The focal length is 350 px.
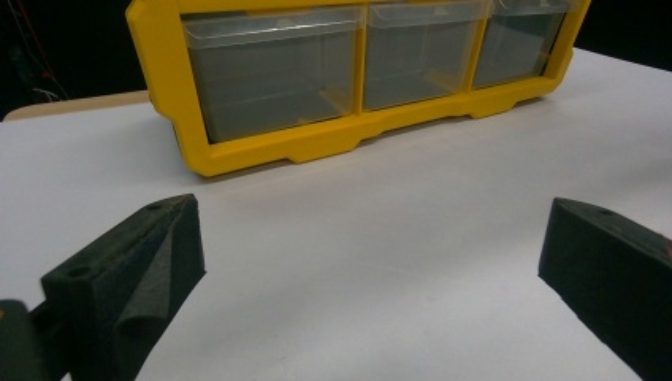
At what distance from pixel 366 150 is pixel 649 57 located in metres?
1.358

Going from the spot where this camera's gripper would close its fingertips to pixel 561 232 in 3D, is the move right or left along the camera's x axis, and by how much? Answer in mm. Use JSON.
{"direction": "right", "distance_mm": 44}

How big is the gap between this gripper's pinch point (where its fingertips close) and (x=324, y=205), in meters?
0.116

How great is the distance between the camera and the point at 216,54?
208mm

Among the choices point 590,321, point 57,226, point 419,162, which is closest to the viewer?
point 590,321

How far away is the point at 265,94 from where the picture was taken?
9.43 inches

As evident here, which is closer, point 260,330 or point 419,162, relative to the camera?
point 260,330

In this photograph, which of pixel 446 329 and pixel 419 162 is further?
pixel 419 162

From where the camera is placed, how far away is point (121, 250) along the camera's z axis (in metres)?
0.063

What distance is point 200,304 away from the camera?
165 mm

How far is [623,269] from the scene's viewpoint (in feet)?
0.218

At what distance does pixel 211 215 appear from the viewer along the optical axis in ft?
0.715

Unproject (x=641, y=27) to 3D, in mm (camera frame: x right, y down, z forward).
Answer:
(1003, -536, 1126)

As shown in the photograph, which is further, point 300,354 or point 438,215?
point 438,215

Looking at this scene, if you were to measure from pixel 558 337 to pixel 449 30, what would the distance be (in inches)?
9.23

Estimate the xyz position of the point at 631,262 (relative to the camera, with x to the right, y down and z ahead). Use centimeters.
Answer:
(5.6, 1.4, 6.5)

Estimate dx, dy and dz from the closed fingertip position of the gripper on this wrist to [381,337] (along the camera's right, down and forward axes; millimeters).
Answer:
(10, 58, 40)

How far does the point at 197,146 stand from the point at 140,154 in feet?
0.289

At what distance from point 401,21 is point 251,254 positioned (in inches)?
7.53

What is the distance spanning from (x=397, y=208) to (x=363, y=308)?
0.268ft

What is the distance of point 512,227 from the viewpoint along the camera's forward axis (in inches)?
8.44

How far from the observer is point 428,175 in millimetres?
260

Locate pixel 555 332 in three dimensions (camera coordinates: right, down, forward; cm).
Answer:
(10.0, 6.5, 15.6)

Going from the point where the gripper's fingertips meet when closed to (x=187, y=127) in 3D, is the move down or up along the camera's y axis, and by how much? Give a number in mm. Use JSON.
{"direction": "up", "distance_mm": 47}

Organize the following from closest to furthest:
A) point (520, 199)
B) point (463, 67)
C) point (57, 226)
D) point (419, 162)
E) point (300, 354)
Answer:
point (300, 354), point (57, 226), point (520, 199), point (419, 162), point (463, 67)

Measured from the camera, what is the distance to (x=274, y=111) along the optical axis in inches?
9.83

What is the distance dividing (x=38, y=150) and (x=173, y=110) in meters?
0.168
